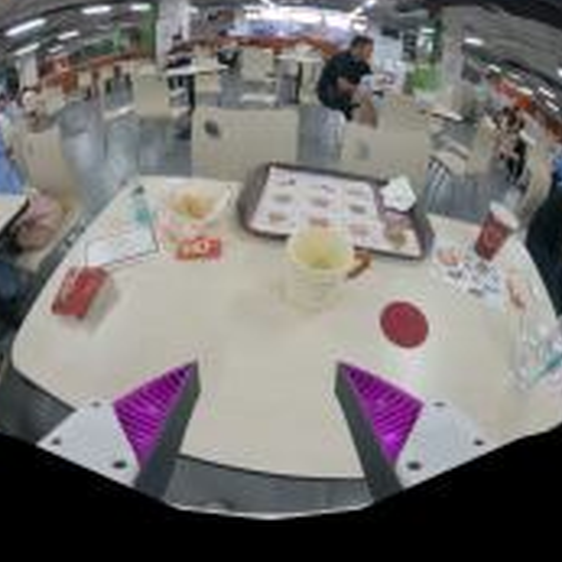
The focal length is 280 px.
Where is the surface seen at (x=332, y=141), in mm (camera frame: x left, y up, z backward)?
(-598, 1557, -2882)

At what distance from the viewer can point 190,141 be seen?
2724 mm

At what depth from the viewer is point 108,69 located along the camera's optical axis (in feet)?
13.462

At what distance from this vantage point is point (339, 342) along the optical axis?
0.410 meters

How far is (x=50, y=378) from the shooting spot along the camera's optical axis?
12.04 inches

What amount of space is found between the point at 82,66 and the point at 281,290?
7.432 m

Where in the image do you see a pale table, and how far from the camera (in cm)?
(248, 355), 38.7 cm

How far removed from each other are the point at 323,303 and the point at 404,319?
14.7 centimetres

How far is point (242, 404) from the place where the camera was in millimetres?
339

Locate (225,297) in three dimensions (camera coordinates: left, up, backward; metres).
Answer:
(0.088, -0.027, -0.447)

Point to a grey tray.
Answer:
(332, 212)

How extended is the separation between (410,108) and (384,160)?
40.73 inches

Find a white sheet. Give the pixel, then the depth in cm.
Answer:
[121,238], 50.8 cm

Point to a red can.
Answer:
(495, 235)

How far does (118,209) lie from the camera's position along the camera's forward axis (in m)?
0.574

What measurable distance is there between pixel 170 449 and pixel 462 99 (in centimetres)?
749.8

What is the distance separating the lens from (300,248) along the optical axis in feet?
1.410

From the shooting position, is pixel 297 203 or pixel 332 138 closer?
pixel 297 203

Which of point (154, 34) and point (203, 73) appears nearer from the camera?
point (203, 73)

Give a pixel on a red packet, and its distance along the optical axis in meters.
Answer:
[82,290], 0.376 meters

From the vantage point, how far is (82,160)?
2.435 m

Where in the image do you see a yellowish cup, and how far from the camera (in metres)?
(319,261), 0.452 metres

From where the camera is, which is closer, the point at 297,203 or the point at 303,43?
the point at 297,203
